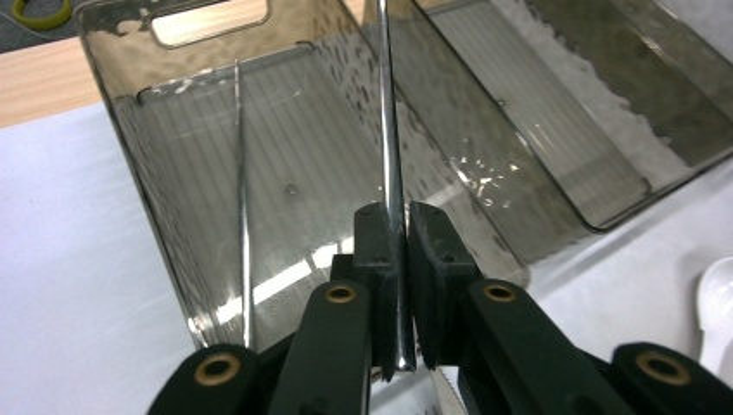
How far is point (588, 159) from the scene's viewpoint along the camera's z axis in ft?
1.043

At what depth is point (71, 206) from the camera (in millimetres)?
245

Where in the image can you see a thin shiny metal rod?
(388,130)

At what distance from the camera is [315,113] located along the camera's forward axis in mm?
298

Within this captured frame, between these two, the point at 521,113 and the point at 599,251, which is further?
the point at 521,113

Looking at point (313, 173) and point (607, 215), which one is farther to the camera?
point (607, 215)

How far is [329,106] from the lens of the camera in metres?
0.302

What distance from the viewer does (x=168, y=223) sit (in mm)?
200

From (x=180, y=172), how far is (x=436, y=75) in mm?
194

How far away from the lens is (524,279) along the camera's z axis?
190 millimetres

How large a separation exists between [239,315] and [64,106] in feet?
0.739

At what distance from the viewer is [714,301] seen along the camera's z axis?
28.2 cm

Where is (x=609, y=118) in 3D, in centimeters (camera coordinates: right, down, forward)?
(21.1, -7.8, 32.3)

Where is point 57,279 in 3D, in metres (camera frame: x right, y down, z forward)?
(-0.188, 0.043, 0.226)

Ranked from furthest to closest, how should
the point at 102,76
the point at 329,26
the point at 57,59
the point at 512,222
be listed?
the point at 57,59
the point at 329,26
the point at 512,222
the point at 102,76

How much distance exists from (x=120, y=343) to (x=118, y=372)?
16 mm

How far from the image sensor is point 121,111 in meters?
0.212

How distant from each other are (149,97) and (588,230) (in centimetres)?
31.2
